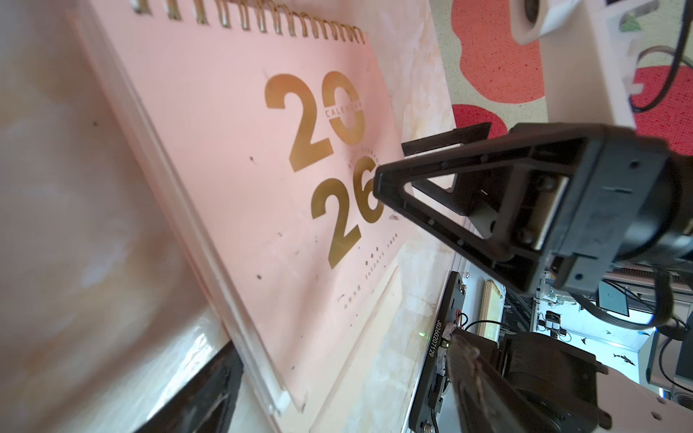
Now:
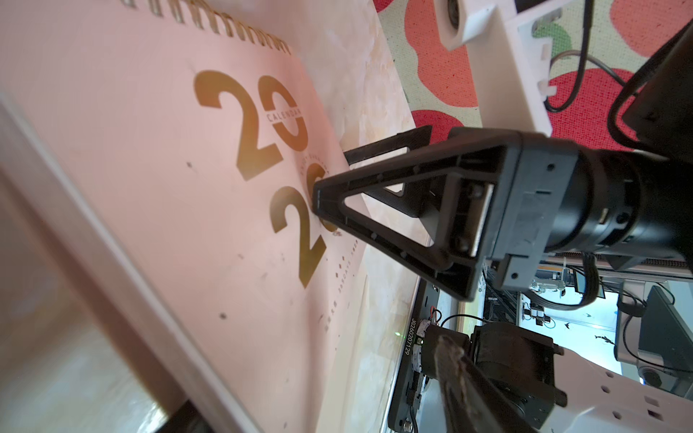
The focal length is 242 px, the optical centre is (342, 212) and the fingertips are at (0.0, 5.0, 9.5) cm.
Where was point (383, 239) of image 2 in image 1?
[440, 226]
